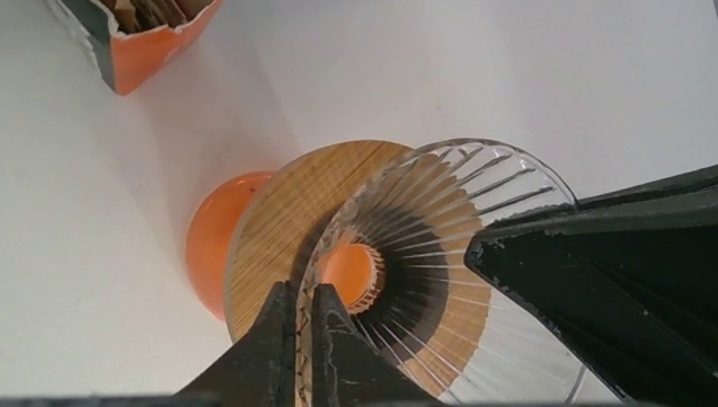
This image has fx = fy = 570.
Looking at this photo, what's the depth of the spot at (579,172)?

It's about 414 mm away.

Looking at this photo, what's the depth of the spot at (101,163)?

It's about 275 mm away.

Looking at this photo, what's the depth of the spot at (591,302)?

It's about 156 mm away.

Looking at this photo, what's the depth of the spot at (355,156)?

It's about 187 mm away.

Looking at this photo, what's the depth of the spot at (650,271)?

It's about 144 mm away.

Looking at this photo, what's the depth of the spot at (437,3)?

It's about 358 mm away.

